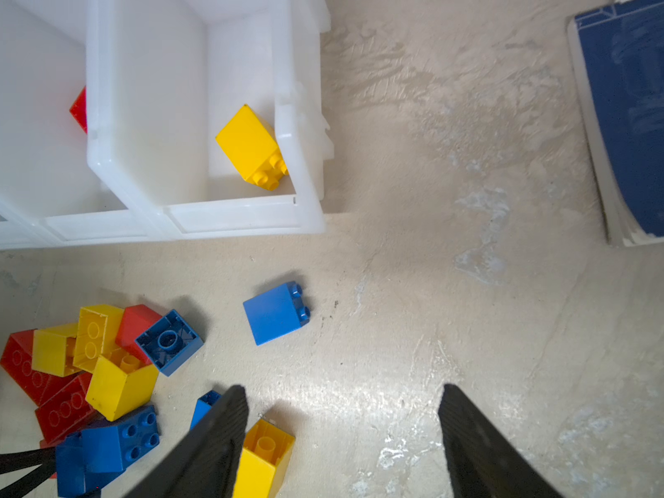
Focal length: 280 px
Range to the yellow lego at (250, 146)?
Approximately 7.4 inches.
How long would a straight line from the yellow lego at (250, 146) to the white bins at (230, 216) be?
Approximately 1.8 inches.
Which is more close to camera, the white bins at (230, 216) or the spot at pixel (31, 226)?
The white bins at (230, 216).
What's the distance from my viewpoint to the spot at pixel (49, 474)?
Approximately 9.7 inches.
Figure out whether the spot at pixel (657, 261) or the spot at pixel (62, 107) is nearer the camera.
The spot at pixel (657, 261).
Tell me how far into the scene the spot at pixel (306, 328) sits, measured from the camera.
Approximately 8.4 inches.
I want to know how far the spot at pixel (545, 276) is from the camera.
Approximately 6.6 inches.
